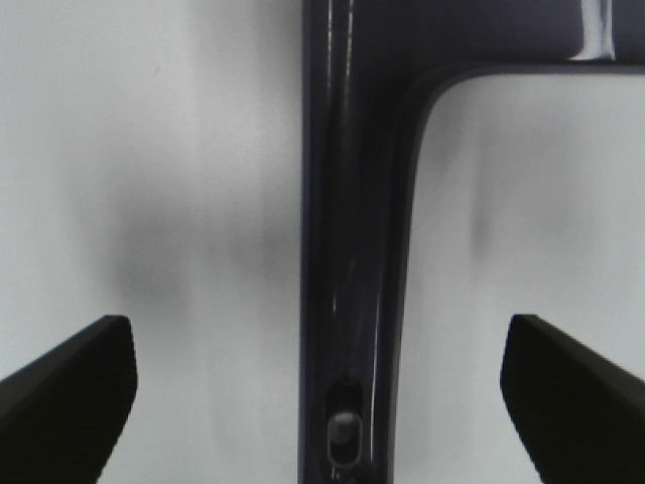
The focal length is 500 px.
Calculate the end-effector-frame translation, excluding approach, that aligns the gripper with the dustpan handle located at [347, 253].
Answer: 0.009 m to the right and 0.007 m up to line up with the dustpan handle located at [347, 253].
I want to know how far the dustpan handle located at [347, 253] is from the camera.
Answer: Somewhere near 0.158 m.
